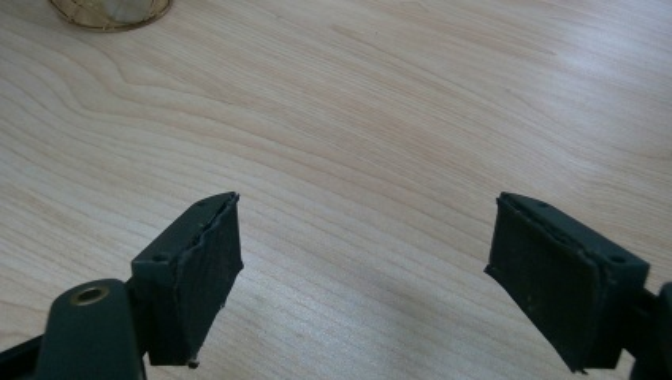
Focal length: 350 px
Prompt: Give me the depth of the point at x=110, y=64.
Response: 18.9 cm

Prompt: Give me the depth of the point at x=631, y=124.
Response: 20.2 cm

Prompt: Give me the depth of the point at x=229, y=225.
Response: 8.7 cm

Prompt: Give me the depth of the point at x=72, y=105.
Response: 17.1 cm

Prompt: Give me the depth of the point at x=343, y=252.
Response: 14.3 cm

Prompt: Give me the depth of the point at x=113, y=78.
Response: 18.4 cm

